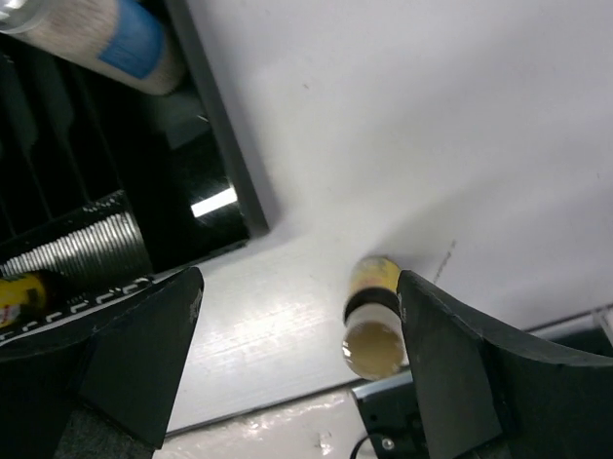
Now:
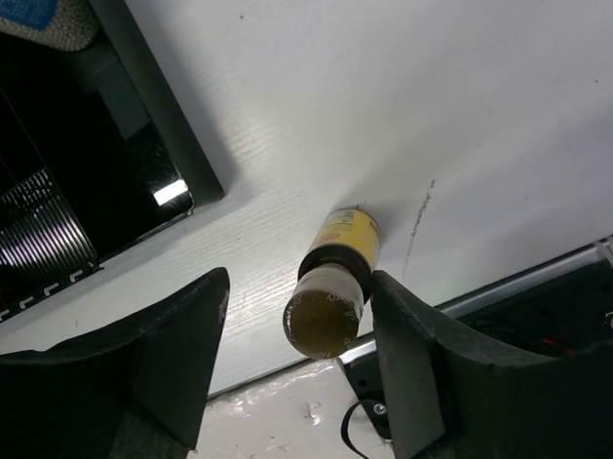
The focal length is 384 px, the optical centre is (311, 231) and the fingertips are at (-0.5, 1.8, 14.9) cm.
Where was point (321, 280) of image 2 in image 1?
[377, 315]
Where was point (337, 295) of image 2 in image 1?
[390, 327]
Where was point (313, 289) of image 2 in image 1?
[372, 321]
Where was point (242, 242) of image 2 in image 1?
[278, 276]
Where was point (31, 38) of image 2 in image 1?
[131, 85]
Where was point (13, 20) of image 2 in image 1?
[125, 71]
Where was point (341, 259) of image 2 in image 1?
[383, 300]
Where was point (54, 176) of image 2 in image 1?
[127, 197]
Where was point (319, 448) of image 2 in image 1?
out of view
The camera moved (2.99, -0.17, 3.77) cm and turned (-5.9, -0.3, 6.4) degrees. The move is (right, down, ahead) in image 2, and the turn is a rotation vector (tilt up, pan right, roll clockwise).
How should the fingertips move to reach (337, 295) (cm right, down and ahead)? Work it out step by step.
Match in image 1: (390, 327)
Lens distortion: small
Without the rotation = (390, 327) rotated by (5.9, 0.3, -6.4) degrees = (398, 277)
Shift in x = 398 - 337 = 61 px
Pixels from centre = 398 - 311 = 87 px
Depth = (focal length * move right - pixels from centre * move ahead) / shift = (384 * 2.99 - 87 * 3.77) / 61 = (1148.16 - 327.99) / 61 = 820.17 / 61 = 13.4 cm
Right of the camera = (x - centre x) * depth / focal length = (337 - 311) * 13.4 / 384 = 0.9 cm
Down from the camera = (y - centre y) * depth / focal length = (295 - 231) * 13.4 / 384 = 2.2 cm
From the fingertips = (right, down, depth) - fingertips = (0.9, 2.2, 13.4) - (-0.5, 1.8, 14.9) = (1.4, 0.4, -1.5) cm
Between the fingers? yes
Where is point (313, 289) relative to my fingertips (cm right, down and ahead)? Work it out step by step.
Match in image 1: (372, 321)
Lens distortion: small
Without the rotation = (372, 321) rotated by (5.9, 0.3, -6.4) degrees = (380, 273)
Shift in x = 380 - 313 = 67 px
Pixels from centre = 380 - 311 = 69 px
Depth = (focal length * move right - pixels from centre * move ahead) / shift = (384 * 2.99 - 69 * 3.77) / 67 = (1148.16 - 260.13) / 67 = 888.03 / 67 = 13.3 cm
Right of the camera = (x - centre x) * depth / focal length = (313 - 311) * 13.3 / 384 = 0.1 cm
Down from the camera = (y - centre y) * depth / focal length = (289 - 231) * 13.3 / 384 = 2.0 cm
From the fingertips = (right, down, depth) - fingertips = (0.1, 2.0, 13.3) - (-0.5, 1.8, 14.9) = (0.6, 0.2, -1.6) cm
Between the fingers? maybe
